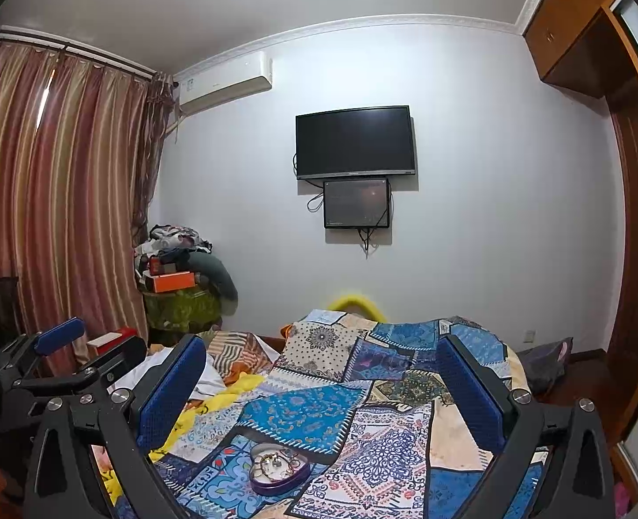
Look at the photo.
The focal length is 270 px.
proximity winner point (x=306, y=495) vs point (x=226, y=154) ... point (x=306, y=495)
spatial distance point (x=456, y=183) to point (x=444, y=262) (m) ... 0.49
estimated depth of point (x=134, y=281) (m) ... 1.64
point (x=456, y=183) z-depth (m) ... 1.45
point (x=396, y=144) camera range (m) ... 1.47
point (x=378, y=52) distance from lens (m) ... 1.46
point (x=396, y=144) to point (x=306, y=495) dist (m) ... 1.63
